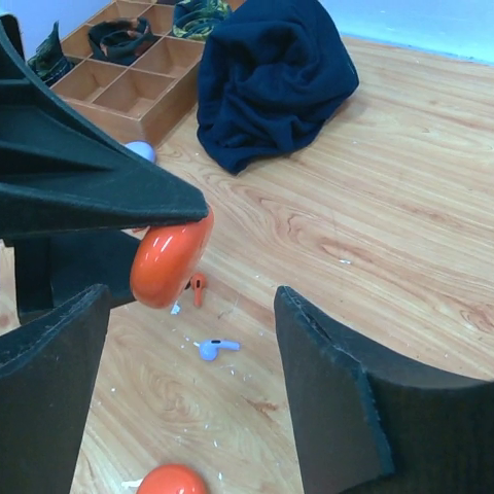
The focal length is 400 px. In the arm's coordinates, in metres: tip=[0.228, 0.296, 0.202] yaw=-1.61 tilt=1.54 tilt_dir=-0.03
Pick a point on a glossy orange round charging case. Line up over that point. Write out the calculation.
Glossy orange round charging case: at (171, 251)
Where the gripper would land: (242, 428)
Offset right in the image ≈ -0.004 m
Offset up in the image ≈ 0.011 m
Image right, in the arm's axes = (cos(yaw), sin(yaw)) = (cos(-1.61), sin(-1.61)) = (-0.039, -0.999)
Image up, in the arm's axes = (-sin(yaw), cos(yaw)) = (0.999, -0.039)
Move = offset right * image right + offset up * image up = -0.004 * (-0.039, -0.999) + 0.011 * (0.999, -0.039) = (0.011, 0.004) m
Target = tip + move = (0.228, 0.296) + (0.011, 0.004) = (0.239, 0.300) m
Distance to move = sqrt(0.011^2 + 0.004^2) = 0.012 m
Lined up before moving (within 0.02 m)? 0.012 < 0.02, so yes
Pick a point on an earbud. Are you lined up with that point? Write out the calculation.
Earbud: at (209, 347)
Where the gripper would land: (242, 428)
Offset right in the image ≈ -0.022 m
Offset up in the image ≈ 0.060 m
Image right, in the arm's axes = (cos(yaw), sin(yaw)) = (cos(-1.61), sin(-1.61)) = (-0.039, -0.999)
Image up, in the arm's axes = (-sin(yaw), cos(yaw)) = (0.999, -0.039)
Move = offset right * image right + offset up * image up = -0.022 * (-0.039, -0.999) + 0.060 * (0.999, -0.039) = (0.061, 0.020) m
Target = tip + move = (0.228, 0.296) + (0.061, 0.020) = (0.289, 0.316) m
Distance to move = sqrt(0.061^2 + 0.020^2) = 0.064 m
Lined up (within 0.02 m)? 0.064 >= 0.02, so no
